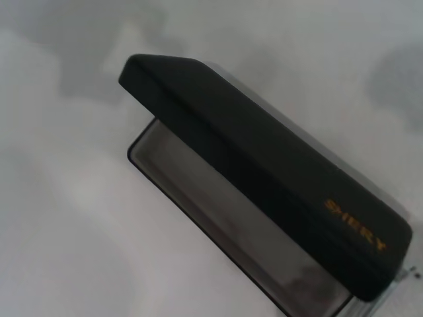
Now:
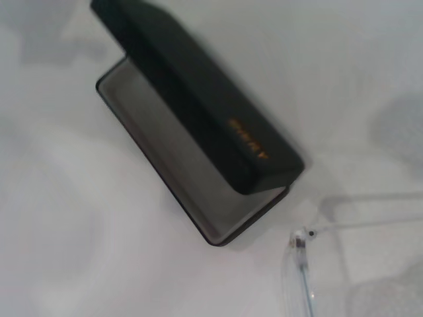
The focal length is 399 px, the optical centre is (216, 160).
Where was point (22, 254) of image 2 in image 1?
[48, 305]
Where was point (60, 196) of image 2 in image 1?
[88, 240]
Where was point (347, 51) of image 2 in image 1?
out of view
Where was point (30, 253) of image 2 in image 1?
[57, 305]
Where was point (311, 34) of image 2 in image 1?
[384, 56]
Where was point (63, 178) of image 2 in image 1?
[89, 219]
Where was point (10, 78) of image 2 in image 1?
[22, 98]
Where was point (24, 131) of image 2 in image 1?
[42, 161]
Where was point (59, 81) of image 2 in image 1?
[78, 103]
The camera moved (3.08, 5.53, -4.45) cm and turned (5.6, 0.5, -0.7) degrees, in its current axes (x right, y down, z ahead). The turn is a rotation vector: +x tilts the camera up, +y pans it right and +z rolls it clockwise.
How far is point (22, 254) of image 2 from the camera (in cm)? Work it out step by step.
Match in image 1: (48, 305)
Lens distortion: small
Without the rotation = (48, 305) rotated by (-5.6, -0.5, 0.7) degrees = (35, 349)
Disparity in y = 349 − 254 = 95 px
Pixels from centre = 349 − 160 = 189 px
Depth = (focal length × move down − pixels from centre × move ahead) / disparity = (399 × 5.53 − 189 × (-4.45)) / 95 = (2206.47 − (-841.05)) / 95 = 3047.52 / 95 = 32.1 cm
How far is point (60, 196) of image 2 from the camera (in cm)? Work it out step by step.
Match in image 1: (88, 240)
Lens distortion: small
Without the rotation = (88, 240) rotated by (-5.6, -0.5, 0.7) degrees = (80, 280)
Disparity in y = 280 − 196 = 84 px
Pixels from centre = 280 − 160 = 120 px
Depth = (focal length × move down − pixels from centre × move ahead) / disparity = (399 × 5.53 − 120 × (-4.45)) / 84 = (2206.47 − (-534)) / 84 = 2740.47 / 84 = 32.6 cm
